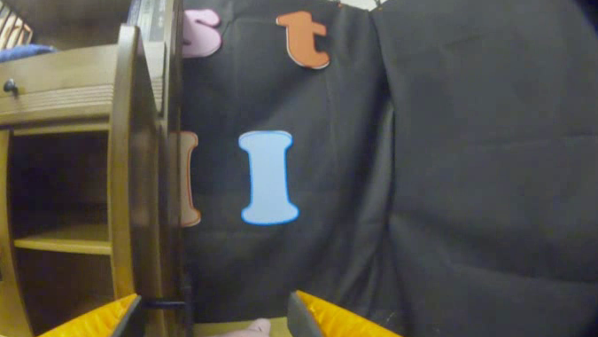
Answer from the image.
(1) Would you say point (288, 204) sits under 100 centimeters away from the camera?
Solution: Yes
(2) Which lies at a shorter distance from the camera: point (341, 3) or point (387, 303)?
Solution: Should be point (387, 303).
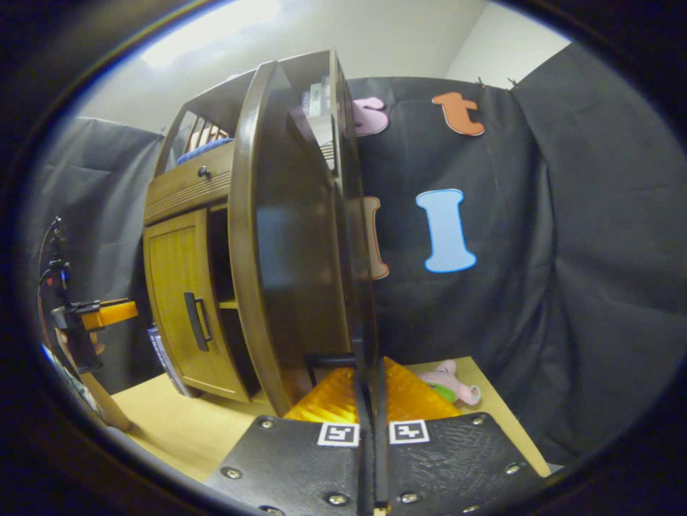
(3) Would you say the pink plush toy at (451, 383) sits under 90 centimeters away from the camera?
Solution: Yes
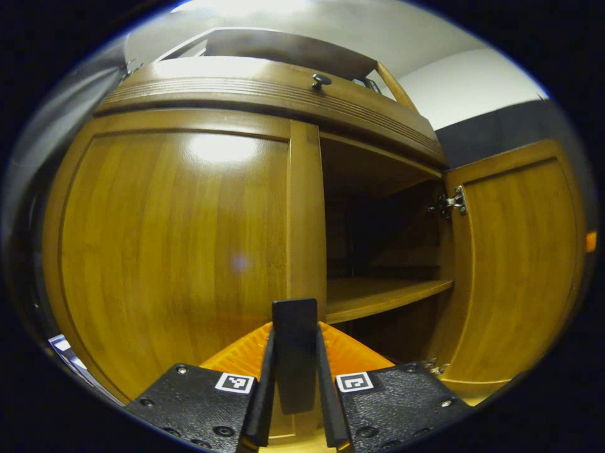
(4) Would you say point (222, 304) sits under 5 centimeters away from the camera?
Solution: No
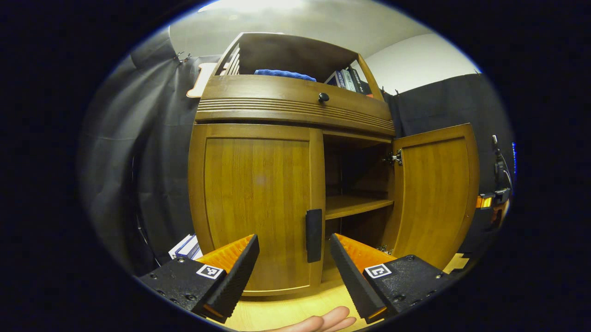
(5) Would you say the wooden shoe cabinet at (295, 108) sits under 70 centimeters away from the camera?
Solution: Yes
